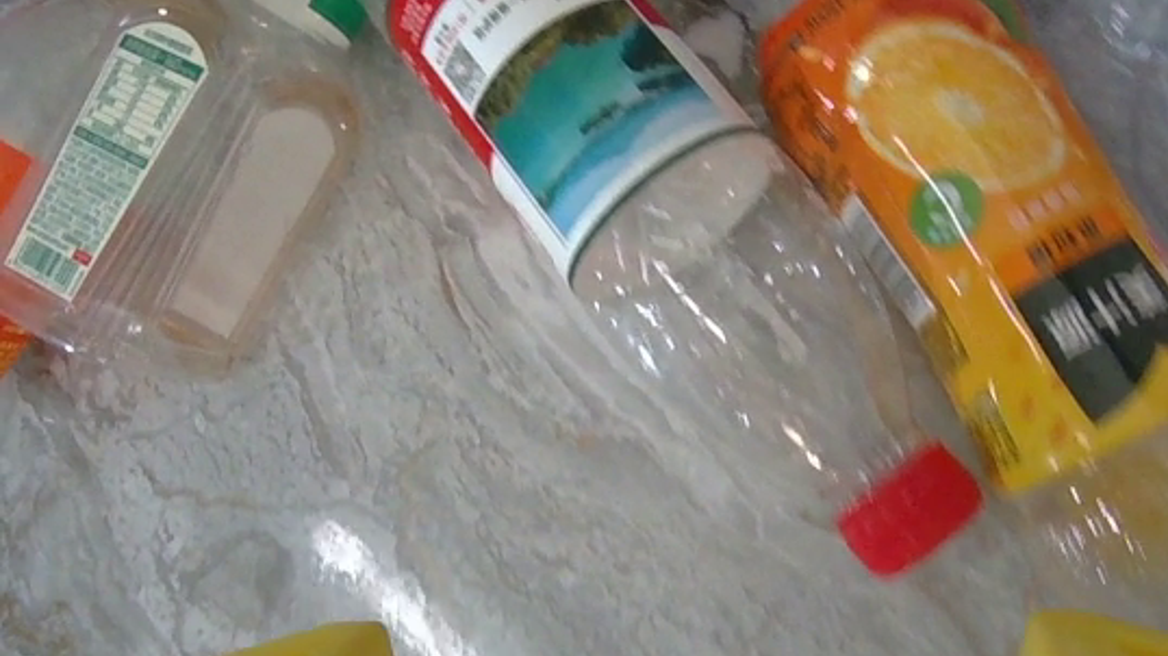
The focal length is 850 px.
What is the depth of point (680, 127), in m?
0.191
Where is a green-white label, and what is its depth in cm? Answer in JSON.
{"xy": [109, 157], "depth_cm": 22.2}
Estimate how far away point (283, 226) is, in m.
0.274
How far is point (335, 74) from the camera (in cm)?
27.6
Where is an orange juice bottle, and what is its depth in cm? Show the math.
Location: (988, 226)
Edges: (933, 359), (1150, 231)
Span in pixels = √((1150 - 933)² + (359 - 231)²) = 252 px
Actual span ≈ 5.2 cm
Depth = focal length × actual span / span in pixels = 850 × 5.2 / 252 = 17.5 cm
